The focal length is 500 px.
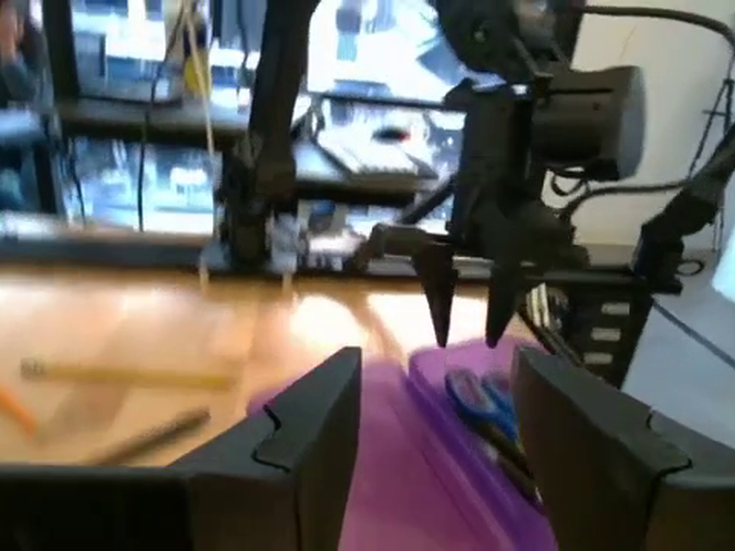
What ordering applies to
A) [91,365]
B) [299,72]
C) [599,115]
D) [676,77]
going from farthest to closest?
[676,77] → [299,72] → [91,365] → [599,115]

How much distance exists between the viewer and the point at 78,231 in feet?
2.340

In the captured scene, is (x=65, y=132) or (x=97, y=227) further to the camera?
(x=65, y=132)

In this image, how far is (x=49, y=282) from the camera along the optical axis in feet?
1.982

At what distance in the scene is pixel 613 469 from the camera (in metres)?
0.064

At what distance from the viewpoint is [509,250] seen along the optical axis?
1.213 feet

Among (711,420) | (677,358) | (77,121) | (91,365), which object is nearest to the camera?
(91,365)

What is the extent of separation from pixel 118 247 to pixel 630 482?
2.395 feet

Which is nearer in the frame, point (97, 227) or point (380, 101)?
point (97, 227)

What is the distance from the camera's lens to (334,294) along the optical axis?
25.74 inches

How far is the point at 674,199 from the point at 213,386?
2.258 ft

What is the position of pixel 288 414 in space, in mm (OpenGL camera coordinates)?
(-12, -20, -73)

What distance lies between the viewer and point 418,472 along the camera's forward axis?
38.4 cm

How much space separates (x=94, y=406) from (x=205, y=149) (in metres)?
0.619

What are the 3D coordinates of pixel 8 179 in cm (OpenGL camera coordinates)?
(-154.0, 41.1, -214.0)

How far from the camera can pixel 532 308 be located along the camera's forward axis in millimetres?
628

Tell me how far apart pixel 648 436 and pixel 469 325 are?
55.2cm

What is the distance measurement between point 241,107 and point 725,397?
86.81 inches

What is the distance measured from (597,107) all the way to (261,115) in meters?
0.382

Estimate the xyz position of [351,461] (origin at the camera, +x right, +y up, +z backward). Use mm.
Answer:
(-3, -35, -93)

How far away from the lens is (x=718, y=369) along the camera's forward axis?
2.237 meters

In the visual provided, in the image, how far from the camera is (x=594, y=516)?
0.069 m

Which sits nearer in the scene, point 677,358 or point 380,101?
point 677,358
